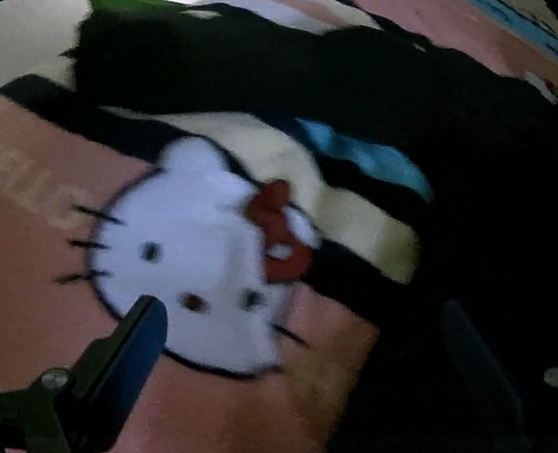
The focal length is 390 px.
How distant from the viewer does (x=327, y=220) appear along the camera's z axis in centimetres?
25.6

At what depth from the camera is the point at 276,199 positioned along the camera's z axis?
0.832 ft

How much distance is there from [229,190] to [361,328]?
11.9cm

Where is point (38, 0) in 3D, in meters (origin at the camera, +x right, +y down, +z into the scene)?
(-0.999, -0.874, 1.128)

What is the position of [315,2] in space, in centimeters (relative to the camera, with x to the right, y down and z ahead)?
(4.6, -30.6, 46.3)

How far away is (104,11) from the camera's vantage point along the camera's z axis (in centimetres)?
25.1

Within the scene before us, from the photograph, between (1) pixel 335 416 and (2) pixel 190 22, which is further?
(2) pixel 190 22

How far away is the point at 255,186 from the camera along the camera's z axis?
25.4cm

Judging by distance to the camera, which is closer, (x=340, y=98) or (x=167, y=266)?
(x=167, y=266)

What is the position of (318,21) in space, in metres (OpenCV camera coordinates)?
(0.046, -0.254, 0.429)

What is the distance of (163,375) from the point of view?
183 mm

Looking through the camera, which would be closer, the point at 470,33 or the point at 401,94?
the point at 401,94

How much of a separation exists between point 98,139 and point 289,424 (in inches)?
8.11

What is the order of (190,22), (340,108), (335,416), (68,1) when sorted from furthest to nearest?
(68,1), (340,108), (190,22), (335,416)

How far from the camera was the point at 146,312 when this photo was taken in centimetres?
10.7

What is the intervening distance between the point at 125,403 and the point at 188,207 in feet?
0.520

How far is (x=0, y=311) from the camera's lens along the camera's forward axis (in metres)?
0.173

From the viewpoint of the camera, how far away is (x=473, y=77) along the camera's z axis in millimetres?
338

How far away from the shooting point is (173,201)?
9.04 inches

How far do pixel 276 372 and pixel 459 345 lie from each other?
0.378 feet

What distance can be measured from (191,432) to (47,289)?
108mm

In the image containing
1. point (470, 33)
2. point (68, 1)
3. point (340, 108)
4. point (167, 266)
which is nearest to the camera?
point (167, 266)

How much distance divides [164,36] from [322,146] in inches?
5.93
